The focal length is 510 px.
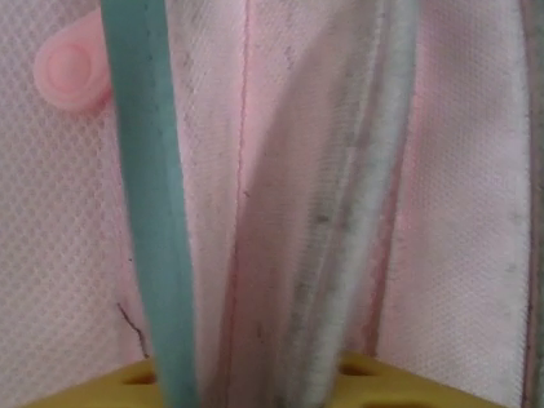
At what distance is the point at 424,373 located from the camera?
90 mm

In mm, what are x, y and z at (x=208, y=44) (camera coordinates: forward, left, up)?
(75, 10, 24)

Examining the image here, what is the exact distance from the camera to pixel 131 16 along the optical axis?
65 millimetres

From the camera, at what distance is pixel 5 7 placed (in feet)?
0.263

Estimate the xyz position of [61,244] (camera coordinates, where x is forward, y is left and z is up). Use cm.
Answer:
(8.4, 3.6, -0.7)

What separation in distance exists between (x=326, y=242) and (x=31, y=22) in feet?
0.198

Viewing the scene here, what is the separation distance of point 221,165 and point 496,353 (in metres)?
0.058

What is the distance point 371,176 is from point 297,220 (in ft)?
0.041

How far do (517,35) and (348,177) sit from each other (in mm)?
48

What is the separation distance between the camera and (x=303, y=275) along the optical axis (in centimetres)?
7.3

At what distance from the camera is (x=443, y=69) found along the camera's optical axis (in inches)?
3.66

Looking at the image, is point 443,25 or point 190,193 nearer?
point 190,193

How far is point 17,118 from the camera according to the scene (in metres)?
0.082

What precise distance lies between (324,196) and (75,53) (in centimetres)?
4.5

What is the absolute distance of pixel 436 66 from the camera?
93mm

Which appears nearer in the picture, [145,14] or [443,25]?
[145,14]

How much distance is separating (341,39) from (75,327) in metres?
0.065

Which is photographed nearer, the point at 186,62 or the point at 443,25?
the point at 186,62

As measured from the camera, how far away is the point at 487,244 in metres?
0.090

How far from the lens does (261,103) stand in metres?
0.081

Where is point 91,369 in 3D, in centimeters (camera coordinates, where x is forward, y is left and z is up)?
(8.6, 3.1, -2.9)
